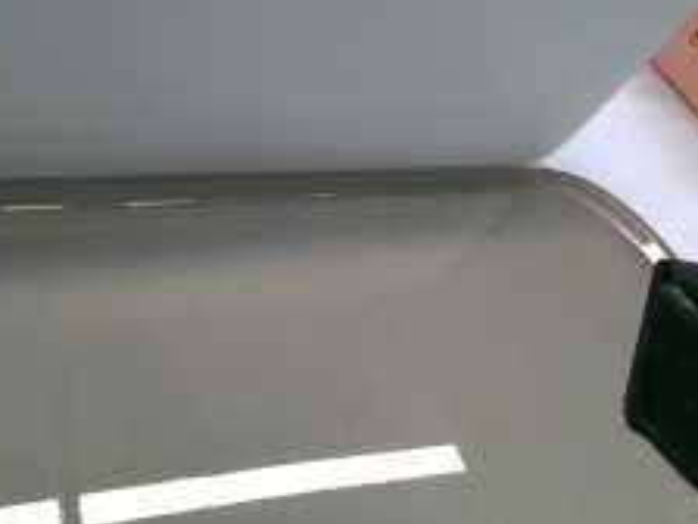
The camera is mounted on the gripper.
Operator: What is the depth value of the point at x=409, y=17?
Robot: 16.5 cm
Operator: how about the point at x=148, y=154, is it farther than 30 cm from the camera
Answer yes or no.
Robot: No
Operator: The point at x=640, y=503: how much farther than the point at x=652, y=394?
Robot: 8.9 cm
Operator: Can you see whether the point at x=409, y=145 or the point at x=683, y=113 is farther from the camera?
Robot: The point at x=683, y=113
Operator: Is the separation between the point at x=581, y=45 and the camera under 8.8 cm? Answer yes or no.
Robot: No
